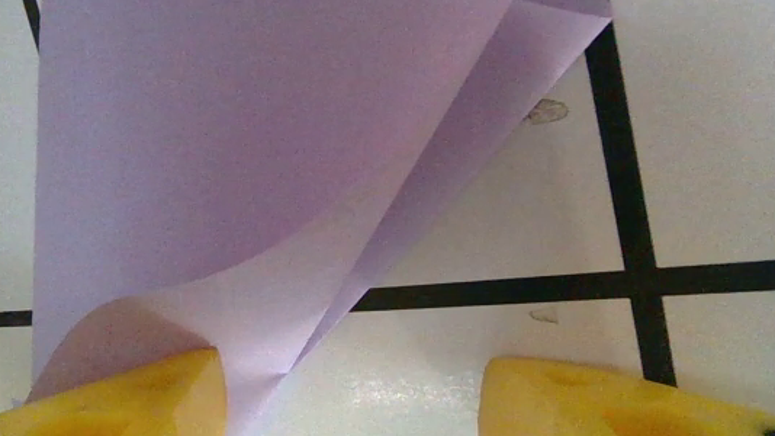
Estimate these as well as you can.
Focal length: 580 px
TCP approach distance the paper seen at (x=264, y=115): 1.3 cm
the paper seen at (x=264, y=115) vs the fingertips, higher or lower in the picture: Higher
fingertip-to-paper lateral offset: Left by 1.4 cm
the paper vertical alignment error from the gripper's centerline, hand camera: Up by 4.1 cm
